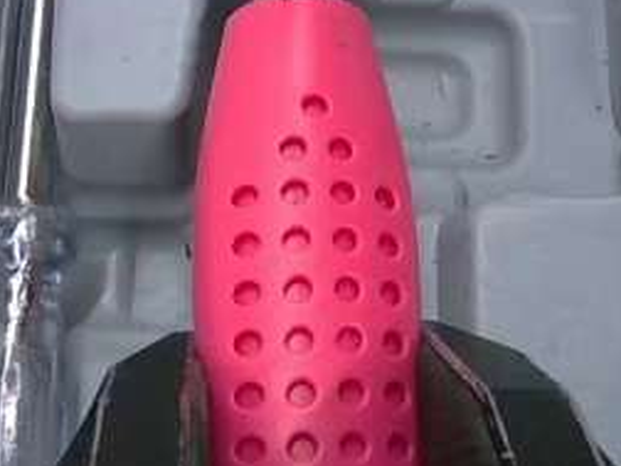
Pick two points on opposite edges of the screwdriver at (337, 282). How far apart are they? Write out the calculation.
Physical size ≈ 2.1 cm
Endpoints: (196, 287), (415, 280)
Size in the image = √((415 − 196)² + (287 − 280)²) = 219 px
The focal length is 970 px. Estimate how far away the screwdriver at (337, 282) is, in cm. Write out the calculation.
Depth = focal length × physical size / size in the image = 970 × 2.1 / 219 = 9.3 cm
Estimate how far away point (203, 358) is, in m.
0.090
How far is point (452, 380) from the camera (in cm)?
7.9
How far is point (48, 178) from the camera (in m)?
0.112
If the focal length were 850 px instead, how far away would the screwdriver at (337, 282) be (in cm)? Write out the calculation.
Depth = focal length × physical size / size in the image = 850 × 2.1 / 219 = 8.2 cm
